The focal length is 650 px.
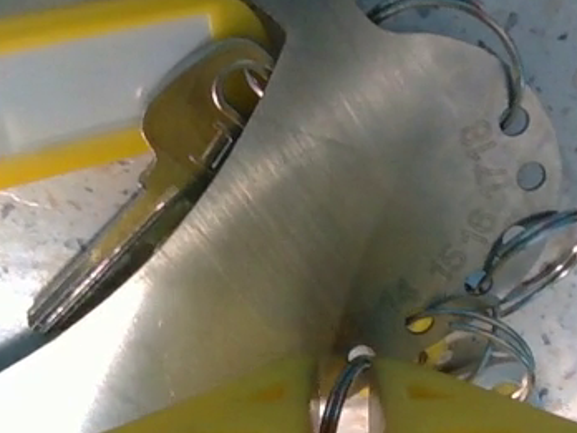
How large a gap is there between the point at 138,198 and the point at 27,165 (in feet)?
0.051

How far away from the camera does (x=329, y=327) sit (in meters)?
0.102

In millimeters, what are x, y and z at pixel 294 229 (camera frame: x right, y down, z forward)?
(1, 2, 95)

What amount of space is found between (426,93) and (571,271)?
4.3cm

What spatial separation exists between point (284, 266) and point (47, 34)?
0.045 metres

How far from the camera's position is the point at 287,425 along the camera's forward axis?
0.074 m

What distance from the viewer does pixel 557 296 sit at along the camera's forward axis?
0.360ft

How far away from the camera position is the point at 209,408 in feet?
0.258

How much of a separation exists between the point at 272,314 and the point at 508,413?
0.039 meters

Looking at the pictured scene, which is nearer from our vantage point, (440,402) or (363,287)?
(440,402)

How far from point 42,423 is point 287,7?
0.244ft

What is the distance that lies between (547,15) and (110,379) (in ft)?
0.283

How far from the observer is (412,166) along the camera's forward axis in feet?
0.307

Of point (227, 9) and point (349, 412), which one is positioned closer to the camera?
point (227, 9)

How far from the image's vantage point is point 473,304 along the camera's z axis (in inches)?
4.11

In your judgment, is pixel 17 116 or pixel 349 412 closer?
pixel 17 116

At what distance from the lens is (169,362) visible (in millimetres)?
103

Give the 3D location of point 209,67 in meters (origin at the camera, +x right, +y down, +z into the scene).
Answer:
(-0.010, -0.019, 0.083)

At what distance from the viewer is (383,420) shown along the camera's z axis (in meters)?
0.076

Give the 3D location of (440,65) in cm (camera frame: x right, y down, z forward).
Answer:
(2.1, -2.1, 8.8)

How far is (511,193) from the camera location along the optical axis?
0.321ft
